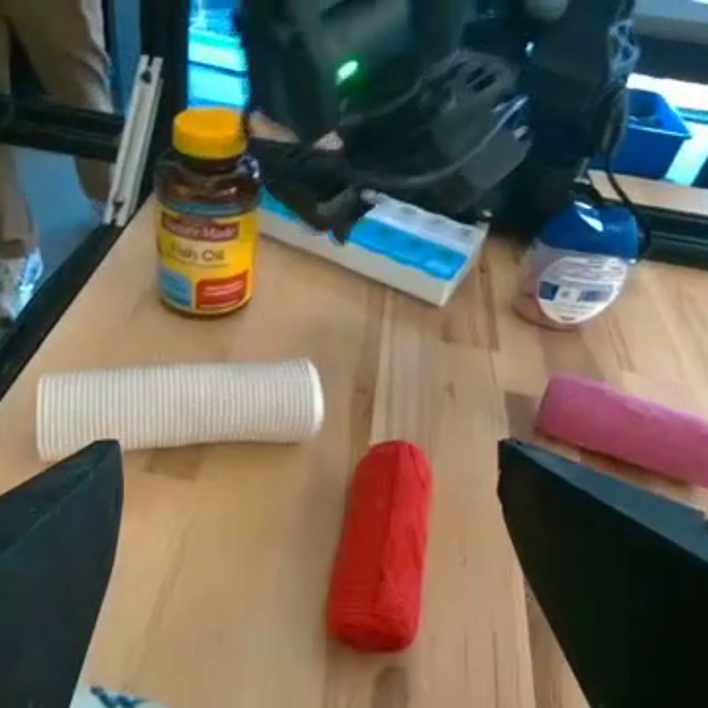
### How far would the fingers have to move in a straight line to touch the cap at (207, 136)? In inches, please.
I'd put it at 12.8in.

### Looking at the image, does the red roll at (378, 567) sit to the right of the end effector? True or false?
true

### Find how much the red roll at (378, 567) is above or below the end effector axis, per the wrist camera. In inches, please.
5.4in down in the wrist view.

